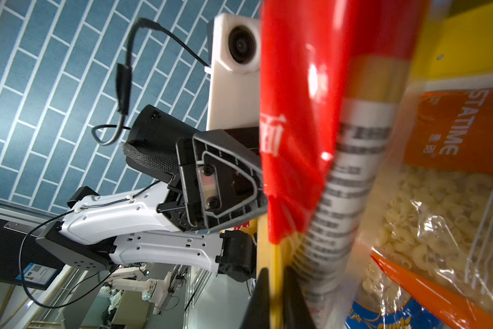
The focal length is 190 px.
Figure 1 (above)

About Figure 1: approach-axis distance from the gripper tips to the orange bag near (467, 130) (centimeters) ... 13.9
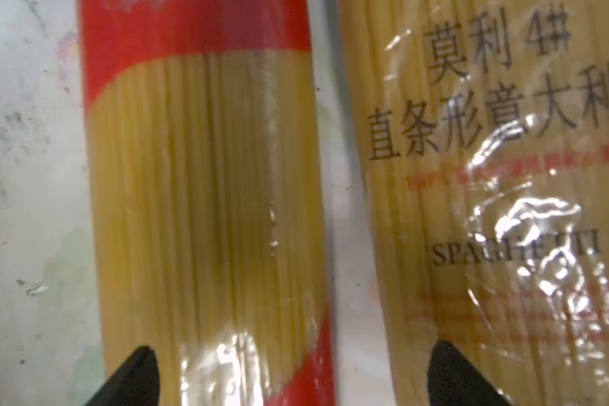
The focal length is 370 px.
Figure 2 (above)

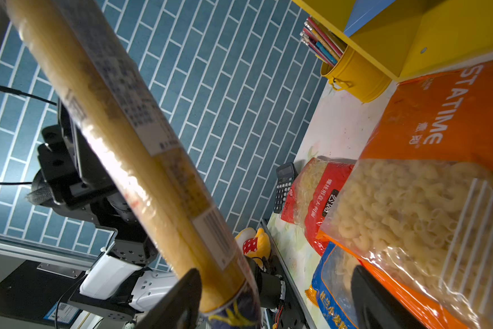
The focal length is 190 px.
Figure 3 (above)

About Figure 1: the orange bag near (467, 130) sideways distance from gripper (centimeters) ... 21.4 right
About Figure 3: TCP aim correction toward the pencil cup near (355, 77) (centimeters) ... 16.5 right; 6.3 up
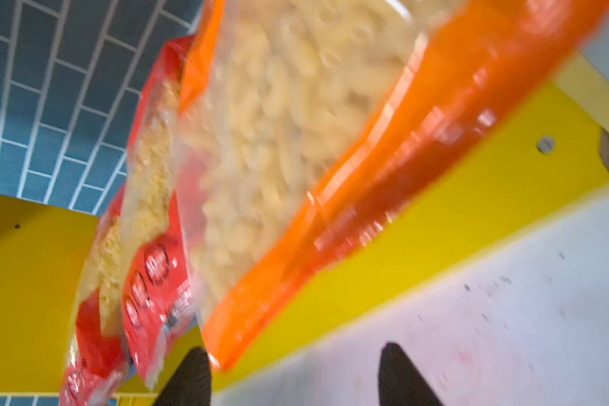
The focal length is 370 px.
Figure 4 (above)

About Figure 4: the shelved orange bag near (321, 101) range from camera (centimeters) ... 12.3
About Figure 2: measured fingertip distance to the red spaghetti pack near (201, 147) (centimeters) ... 6.0
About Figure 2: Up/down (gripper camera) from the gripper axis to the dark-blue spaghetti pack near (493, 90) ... up
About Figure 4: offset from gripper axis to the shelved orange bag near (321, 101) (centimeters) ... 1.3 right; 4.5 up
